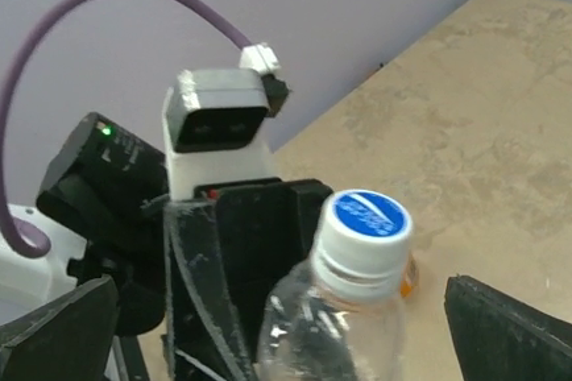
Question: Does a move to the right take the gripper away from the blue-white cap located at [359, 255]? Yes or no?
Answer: no

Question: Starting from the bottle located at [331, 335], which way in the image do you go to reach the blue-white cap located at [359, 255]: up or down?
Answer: up

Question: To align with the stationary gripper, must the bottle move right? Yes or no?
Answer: no

